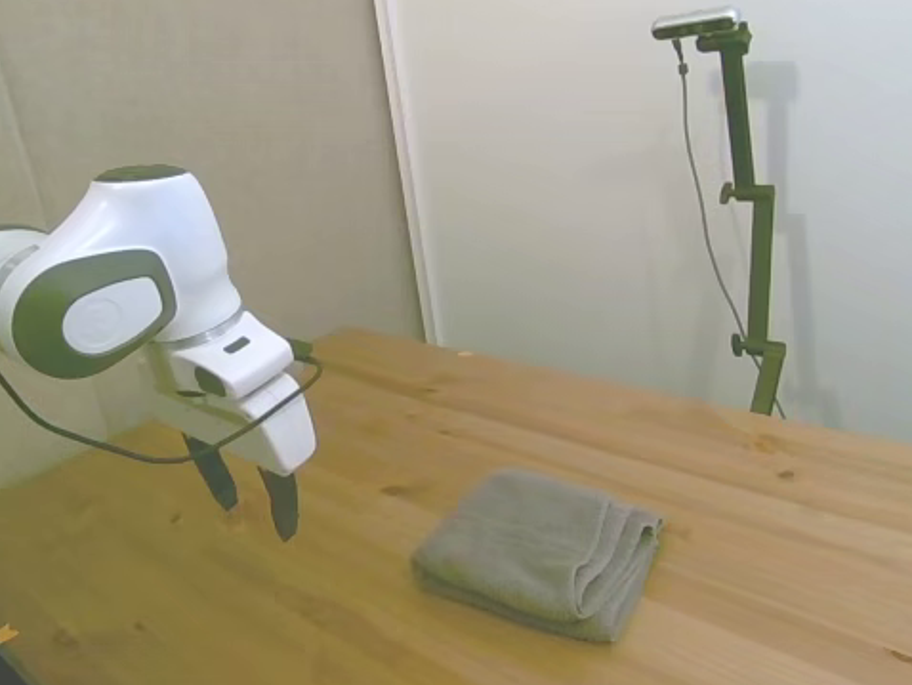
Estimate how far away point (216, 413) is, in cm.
63.9
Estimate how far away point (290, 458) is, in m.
0.605
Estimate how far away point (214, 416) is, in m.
0.644
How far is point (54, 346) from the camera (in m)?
0.502
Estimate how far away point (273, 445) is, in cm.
59.6
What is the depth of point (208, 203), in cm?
60.0
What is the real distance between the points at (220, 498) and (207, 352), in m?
0.209
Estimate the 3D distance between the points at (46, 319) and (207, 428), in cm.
20.6
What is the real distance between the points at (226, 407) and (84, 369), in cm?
13.7
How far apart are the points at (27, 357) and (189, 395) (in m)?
0.146
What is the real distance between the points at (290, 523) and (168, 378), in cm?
18.3
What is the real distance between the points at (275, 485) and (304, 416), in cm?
8.3
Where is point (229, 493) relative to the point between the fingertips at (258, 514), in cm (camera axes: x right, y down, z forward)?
-3.4, -1.3, 2.1
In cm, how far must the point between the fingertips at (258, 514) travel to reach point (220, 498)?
4.3
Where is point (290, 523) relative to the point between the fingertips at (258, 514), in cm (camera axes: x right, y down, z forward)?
3.8, -0.2, -3.0
